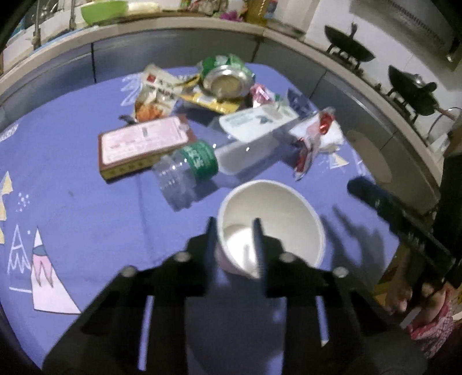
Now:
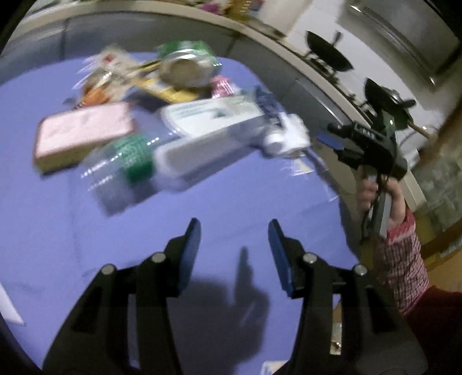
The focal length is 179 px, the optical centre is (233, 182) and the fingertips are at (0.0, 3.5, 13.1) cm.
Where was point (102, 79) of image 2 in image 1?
[149, 96]
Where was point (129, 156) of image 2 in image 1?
[196, 159]
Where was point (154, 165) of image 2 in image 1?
[217, 166]
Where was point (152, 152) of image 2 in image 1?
[214, 156]
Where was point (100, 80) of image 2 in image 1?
[148, 97]
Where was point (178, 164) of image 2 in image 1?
[234, 164]
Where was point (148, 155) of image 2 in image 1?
[212, 158]
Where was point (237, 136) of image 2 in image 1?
[280, 137]
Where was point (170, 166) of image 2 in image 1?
[228, 166]
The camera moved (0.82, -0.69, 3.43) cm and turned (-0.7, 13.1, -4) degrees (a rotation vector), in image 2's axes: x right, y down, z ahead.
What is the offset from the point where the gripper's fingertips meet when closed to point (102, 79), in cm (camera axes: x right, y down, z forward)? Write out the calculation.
Match in image 1: (149, 96)
Lens distortion: too large to triangulate
Estimated depth: about 15.7 cm
Right of the camera: about -17.4 cm
Down from the camera: about -13.7 cm
From the fingertips = (right, down, depth) - fingertips = (-17.4, -13.7, 15.7) - (0.0, 3.5, 13.1) = (-17.4, -17.2, 2.6) cm
Is that point where the fingertips would close? no
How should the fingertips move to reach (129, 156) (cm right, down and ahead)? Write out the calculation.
Match in image 1: (196, 159)
Lens distortion: too large to triangulate
Estimated depth: about 11.1 cm
Right of the camera: about -7.5 cm
Down from the camera: about -1.9 cm
From the fingertips = (right, down, depth) - fingertips = (-7.5, -1.9, 11.1) - (0.0, 3.5, 13.1) = (-7.5, -5.4, -2.0) cm
Is that point where the fingertips would close? no
